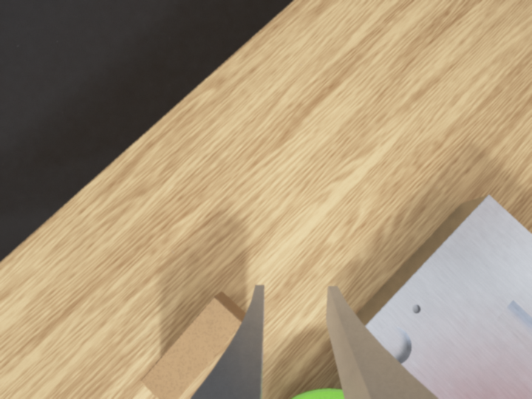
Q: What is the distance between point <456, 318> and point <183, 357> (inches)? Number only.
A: 7
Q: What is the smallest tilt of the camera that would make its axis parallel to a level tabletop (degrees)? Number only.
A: 80
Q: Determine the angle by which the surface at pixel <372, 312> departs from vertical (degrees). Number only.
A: 0
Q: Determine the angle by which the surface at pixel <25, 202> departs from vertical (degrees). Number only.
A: 0
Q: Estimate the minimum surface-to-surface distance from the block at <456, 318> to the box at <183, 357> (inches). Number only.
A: 3
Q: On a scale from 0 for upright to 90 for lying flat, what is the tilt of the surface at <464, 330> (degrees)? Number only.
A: 90
